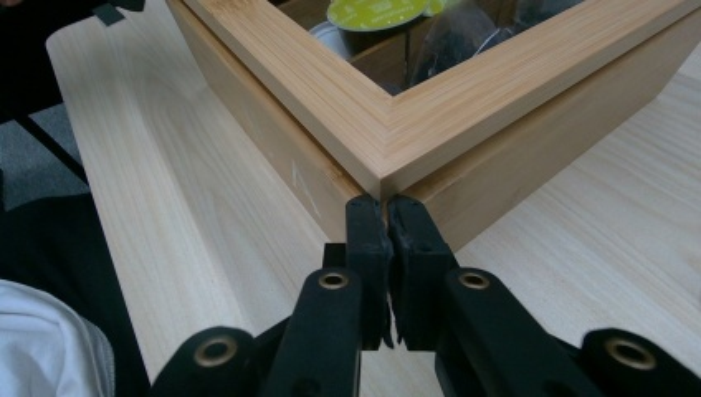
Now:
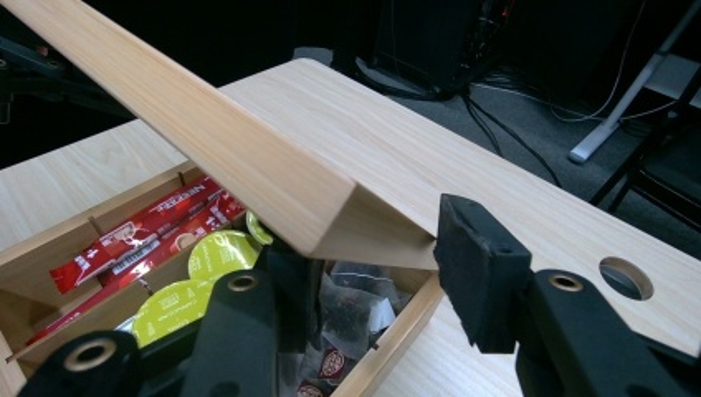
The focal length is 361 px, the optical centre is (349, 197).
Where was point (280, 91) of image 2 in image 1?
out of view
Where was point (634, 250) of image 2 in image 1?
out of view
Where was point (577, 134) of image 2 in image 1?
out of view
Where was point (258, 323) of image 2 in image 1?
on the gripper
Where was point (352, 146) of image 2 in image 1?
out of view
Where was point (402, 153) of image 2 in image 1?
out of view
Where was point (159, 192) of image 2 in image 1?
out of view
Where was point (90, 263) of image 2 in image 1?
out of view
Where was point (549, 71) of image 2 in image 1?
out of view
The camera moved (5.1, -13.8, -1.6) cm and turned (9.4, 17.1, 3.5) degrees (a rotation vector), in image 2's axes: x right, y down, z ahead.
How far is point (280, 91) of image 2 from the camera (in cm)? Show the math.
Same point in image 1: out of view, so can't triangulate
Estimated depth ~ 53.7 cm
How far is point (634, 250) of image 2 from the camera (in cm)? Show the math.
Same point in image 1: out of view, so can't triangulate
Estimated depth ~ 38.7 cm
